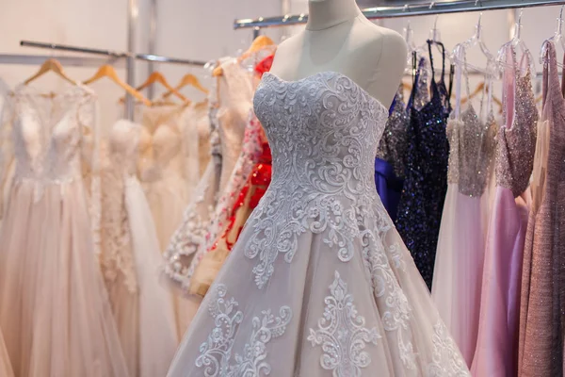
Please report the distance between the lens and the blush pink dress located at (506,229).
Around 2.85 m.
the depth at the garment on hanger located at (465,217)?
Around 3.00 m.
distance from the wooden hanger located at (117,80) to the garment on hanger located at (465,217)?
Around 2.16 m.
